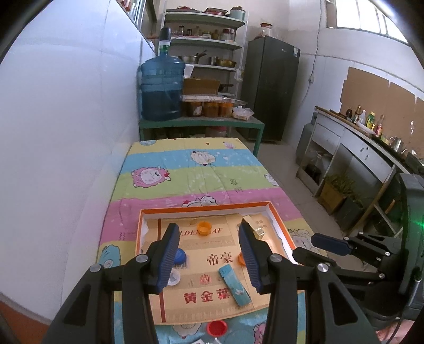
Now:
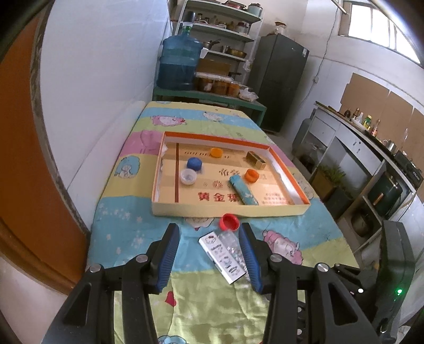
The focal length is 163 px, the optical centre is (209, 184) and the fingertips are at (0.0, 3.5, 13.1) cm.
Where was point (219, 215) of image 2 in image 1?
[206, 320]
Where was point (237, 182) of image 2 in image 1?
[227, 275]
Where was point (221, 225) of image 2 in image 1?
[209, 333]
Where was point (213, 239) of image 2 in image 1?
out of view
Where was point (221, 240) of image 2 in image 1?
out of view
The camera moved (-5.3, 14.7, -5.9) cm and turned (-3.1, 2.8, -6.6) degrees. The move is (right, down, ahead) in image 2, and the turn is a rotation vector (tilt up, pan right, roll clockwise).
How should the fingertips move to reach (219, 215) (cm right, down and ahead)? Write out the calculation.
In image 1: (206, 320)
Lens distortion: too large to triangulate
Depth: about 24.9 cm
Right of the camera = (x - centre x) * depth / focal length = (219 - 209) * 24.9 / 163 = 1.5 cm
Down from the camera = (y - centre y) * depth / focal length = (215 - 184) * 24.9 / 163 = 4.7 cm
From the fingertips = (right, down, depth) - fingertips = (1.5, 4.7, 24.9) - (0.0, 3.5, 13.1) = (1.5, 1.2, 11.8) cm
Between the fingers? no
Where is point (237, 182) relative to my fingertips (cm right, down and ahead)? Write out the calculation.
In image 1: (227, 275)
Lens distortion: too large to triangulate
Depth: about 31.2 cm
Right of the camera = (x - centre x) * depth / focal length = (237 - 209) * 31.2 / 163 = 5.4 cm
Down from the camera = (y - centre y) * depth / focal length = (182 - 184) * 31.2 / 163 = -0.4 cm
From the fingertips = (right, down, depth) - fingertips = (5.4, -0.4, 31.2) - (0.0, 3.5, 13.1) = (5.4, -3.9, 18.1) cm
Between the fingers? no
